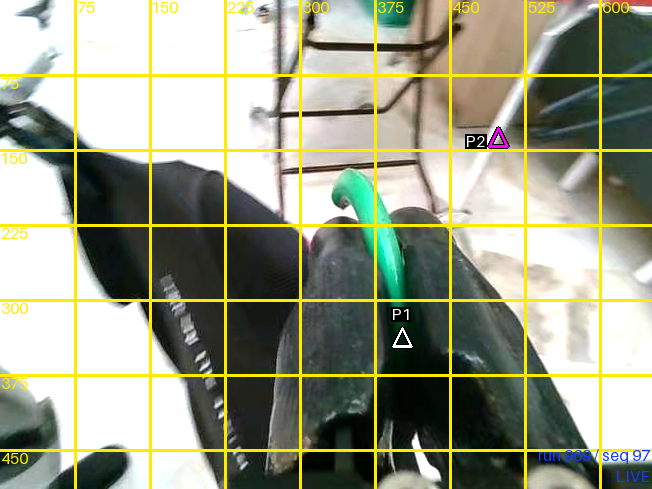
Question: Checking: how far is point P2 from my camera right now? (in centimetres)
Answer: 74.1 cm

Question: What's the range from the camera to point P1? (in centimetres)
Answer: 6.3 cm

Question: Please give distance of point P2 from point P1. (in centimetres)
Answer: 76.9 cm

